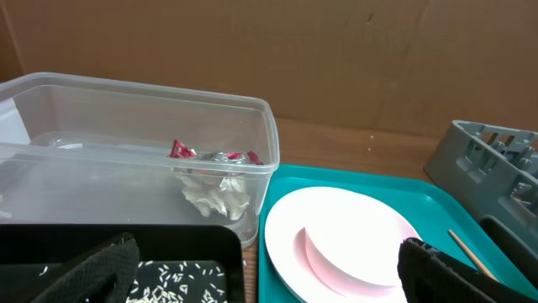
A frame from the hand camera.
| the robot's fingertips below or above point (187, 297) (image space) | Above |
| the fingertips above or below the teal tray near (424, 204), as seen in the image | Below |
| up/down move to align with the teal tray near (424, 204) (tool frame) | Down by 185 mm |
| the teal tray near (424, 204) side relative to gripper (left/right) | Right |
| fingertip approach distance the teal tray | 271 mm |
